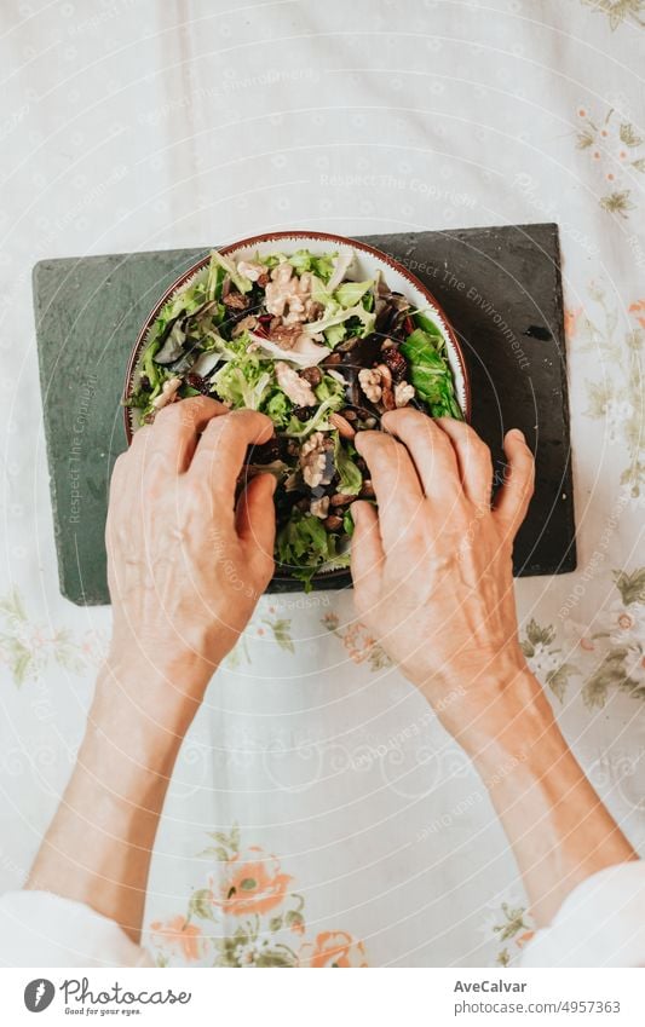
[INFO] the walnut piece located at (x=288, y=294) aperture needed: 0.025 m
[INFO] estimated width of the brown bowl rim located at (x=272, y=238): 0.190 m
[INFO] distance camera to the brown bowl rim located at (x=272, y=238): 0.713 m
